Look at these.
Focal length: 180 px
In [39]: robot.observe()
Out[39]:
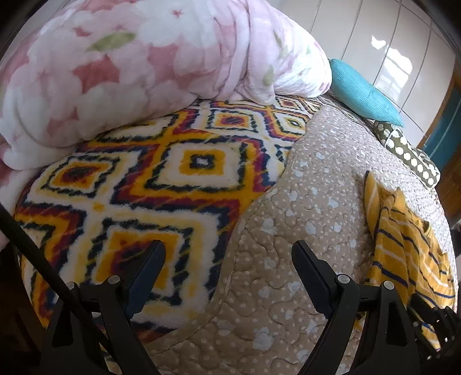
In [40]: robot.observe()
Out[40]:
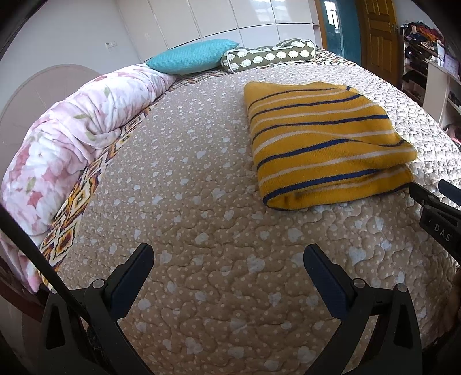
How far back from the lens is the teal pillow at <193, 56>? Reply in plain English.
Roughly 599mm.
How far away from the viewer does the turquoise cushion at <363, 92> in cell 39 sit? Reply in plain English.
Maybe 448mm.
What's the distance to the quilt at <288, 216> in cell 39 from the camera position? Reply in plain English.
It's 167mm away.
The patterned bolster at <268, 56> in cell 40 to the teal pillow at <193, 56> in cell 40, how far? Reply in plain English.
It comes to 324mm.
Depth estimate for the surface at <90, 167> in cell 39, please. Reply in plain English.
156mm, roughly.
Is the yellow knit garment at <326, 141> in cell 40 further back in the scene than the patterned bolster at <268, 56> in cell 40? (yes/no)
No.
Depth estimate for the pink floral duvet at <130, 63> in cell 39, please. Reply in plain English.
134mm.
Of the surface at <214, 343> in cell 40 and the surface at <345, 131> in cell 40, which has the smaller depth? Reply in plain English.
The surface at <214, 343> in cell 40 is nearer the lens.
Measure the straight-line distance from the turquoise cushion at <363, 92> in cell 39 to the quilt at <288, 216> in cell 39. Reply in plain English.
The distance is about 671mm.
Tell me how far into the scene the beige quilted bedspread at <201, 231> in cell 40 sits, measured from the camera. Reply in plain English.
190mm from the camera.
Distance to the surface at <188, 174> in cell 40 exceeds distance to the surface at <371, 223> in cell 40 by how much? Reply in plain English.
Around 126mm deeper.
